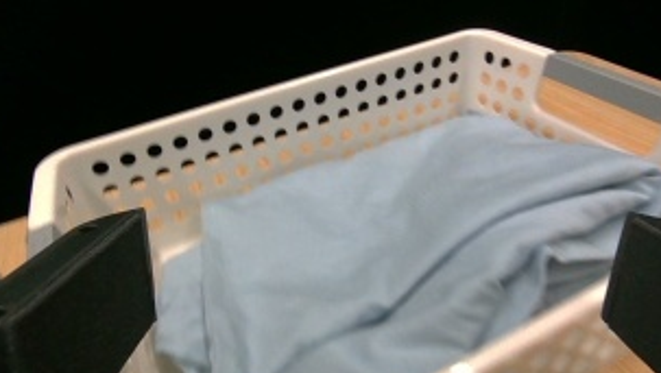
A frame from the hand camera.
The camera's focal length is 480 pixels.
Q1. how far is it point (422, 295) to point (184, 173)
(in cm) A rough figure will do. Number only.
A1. 16

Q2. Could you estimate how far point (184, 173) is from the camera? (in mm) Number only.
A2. 283

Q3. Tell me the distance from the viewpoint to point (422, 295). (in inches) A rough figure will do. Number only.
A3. 7

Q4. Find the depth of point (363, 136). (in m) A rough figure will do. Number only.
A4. 0.33

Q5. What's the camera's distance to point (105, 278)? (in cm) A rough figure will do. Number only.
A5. 7

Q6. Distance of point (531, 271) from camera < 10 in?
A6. yes

